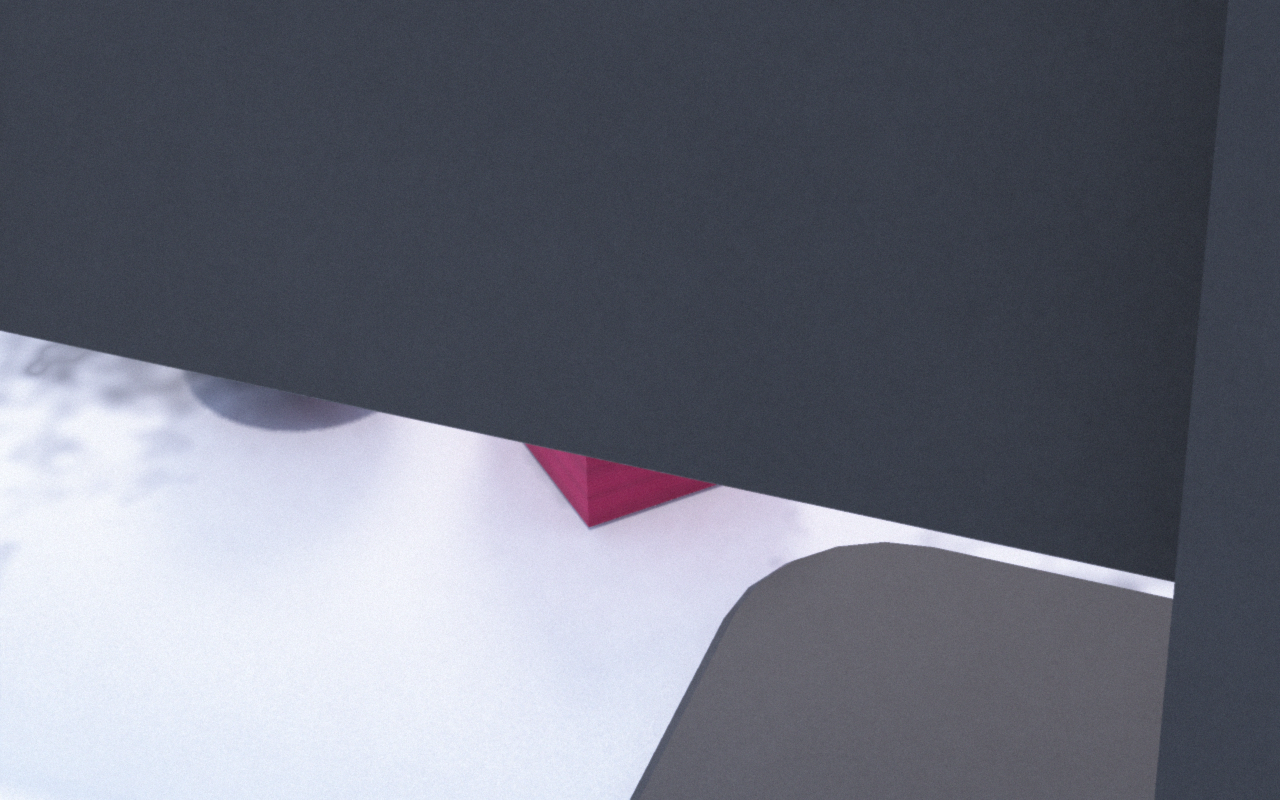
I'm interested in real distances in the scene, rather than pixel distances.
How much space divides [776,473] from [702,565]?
5.13 inches

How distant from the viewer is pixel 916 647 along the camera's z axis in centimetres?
52.8

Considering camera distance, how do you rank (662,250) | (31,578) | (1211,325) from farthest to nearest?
1. (31,578)
2. (662,250)
3. (1211,325)

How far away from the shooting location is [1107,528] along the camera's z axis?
1.368ft

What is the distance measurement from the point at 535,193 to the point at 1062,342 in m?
0.063

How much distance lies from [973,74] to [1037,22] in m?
0.010

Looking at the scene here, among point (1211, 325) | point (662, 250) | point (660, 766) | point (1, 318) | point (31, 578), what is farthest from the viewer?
point (31, 578)

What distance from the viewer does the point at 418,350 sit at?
438mm

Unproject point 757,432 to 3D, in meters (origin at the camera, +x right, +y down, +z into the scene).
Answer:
(0.014, 0.004, 0.427)

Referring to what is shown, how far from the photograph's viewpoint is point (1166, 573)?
0.418m

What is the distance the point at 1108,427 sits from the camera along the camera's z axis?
1.339ft

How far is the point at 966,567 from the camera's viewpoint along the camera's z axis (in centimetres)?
54.2

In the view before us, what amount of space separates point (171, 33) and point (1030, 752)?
0.554 ft

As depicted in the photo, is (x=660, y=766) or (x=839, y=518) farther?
(x=839, y=518)

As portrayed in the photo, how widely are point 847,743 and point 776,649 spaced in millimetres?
22

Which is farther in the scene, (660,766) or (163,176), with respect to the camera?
(660,766)

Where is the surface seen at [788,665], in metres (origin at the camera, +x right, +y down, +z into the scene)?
(0.022, 0.039, 0.525)

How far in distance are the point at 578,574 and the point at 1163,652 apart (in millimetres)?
92

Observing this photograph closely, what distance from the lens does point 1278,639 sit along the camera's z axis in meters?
0.383

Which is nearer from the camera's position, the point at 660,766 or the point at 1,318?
the point at 1,318

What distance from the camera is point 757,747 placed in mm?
512

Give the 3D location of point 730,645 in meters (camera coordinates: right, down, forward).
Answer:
(0.013, 0.036, 0.529)

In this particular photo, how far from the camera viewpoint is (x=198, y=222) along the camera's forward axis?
438 millimetres
